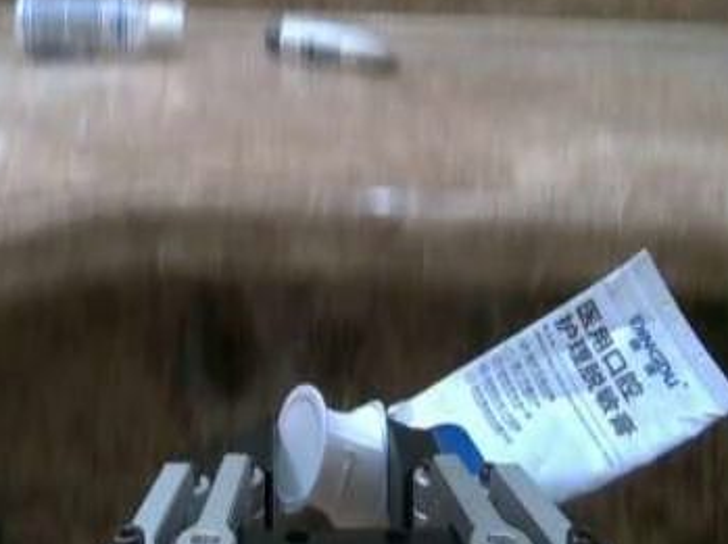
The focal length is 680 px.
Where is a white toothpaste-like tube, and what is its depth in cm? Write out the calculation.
Location: (301, 40)
Edges: (267, 36), (387, 47)
Apparent span = sqrt((387 - 267)^2 + (47 - 36)^2) = 121 px
Real span ≈ 10.1 cm
Depth = focal length * real span / apparent span = 680 * 10.1 / 121 = 56.8 cm
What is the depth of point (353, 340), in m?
0.312
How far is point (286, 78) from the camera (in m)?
0.517
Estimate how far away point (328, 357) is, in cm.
31.5
